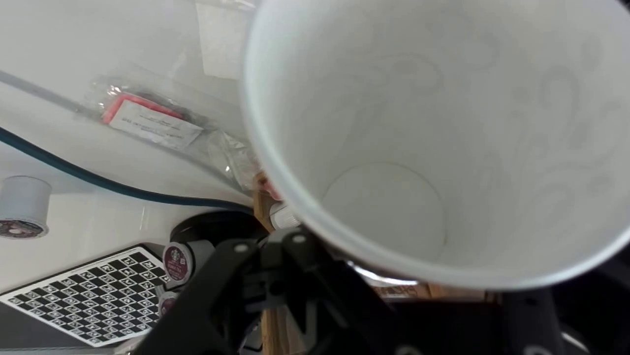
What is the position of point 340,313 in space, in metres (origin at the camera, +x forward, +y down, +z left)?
(0.083, 0.031, -0.005)

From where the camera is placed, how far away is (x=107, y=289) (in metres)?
0.570

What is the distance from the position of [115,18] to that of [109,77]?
2.01 inches

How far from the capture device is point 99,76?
26.0 centimetres

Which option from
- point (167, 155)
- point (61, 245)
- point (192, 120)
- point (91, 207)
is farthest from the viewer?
point (61, 245)

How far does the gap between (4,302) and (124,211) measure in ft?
1.232

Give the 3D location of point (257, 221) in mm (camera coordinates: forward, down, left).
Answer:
(461, 54, 77)

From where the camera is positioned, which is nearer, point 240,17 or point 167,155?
point 240,17

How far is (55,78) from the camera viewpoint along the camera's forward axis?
0.257m

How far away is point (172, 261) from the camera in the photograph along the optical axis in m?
0.431

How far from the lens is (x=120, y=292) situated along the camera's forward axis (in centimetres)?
57.8

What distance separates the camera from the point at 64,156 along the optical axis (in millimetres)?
328

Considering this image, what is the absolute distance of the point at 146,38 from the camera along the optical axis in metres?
0.240

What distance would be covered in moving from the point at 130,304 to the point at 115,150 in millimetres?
380

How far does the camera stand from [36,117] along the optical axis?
0.935 ft

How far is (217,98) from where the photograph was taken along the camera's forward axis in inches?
11.60

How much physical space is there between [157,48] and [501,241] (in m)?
0.240

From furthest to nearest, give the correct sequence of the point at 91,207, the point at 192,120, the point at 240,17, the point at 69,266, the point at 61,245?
the point at 69,266 > the point at 61,245 > the point at 91,207 > the point at 192,120 > the point at 240,17

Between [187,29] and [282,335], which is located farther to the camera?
[282,335]

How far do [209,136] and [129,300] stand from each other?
419 mm

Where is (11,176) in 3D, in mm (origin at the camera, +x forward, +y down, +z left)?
(341, -2, 289)

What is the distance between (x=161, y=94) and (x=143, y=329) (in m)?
0.547
